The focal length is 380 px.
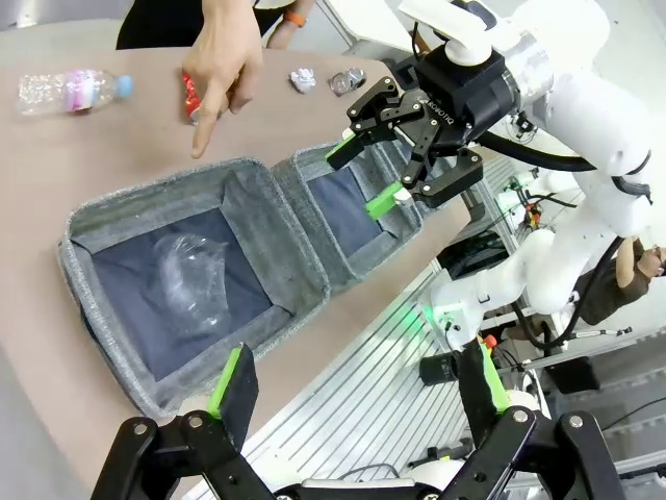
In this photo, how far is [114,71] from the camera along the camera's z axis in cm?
45.7

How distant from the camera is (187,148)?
0.516 m

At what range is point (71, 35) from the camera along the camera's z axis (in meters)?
1.221

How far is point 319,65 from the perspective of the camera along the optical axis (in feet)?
2.794

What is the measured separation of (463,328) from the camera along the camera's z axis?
3.446 ft

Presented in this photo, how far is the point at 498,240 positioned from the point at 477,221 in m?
0.420

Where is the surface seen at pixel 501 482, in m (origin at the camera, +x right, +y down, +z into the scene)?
(0.040, 0.054, 0.073)

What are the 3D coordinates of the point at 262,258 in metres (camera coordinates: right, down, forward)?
(-0.104, 0.004, 0.535)

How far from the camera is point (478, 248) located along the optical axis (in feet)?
8.067

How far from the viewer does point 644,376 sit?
2.644 meters

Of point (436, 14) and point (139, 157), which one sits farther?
point (139, 157)

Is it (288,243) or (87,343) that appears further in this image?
(288,243)

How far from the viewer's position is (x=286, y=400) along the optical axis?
49.3 cm

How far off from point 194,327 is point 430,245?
0.638 metres

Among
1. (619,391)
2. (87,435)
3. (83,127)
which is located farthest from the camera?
(619,391)

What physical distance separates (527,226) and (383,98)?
2224 millimetres

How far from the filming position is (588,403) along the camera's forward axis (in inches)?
115.93

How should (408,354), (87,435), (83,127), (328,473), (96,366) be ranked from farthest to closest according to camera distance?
(408,354)
(328,473)
(83,127)
(96,366)
(87,435)

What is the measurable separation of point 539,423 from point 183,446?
4.02 inches

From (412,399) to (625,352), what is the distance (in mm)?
3398

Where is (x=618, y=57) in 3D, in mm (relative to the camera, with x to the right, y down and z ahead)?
(2425, -1697, 2235)

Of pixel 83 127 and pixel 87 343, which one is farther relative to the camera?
pixel 83 127

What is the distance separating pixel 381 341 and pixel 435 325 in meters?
0.242
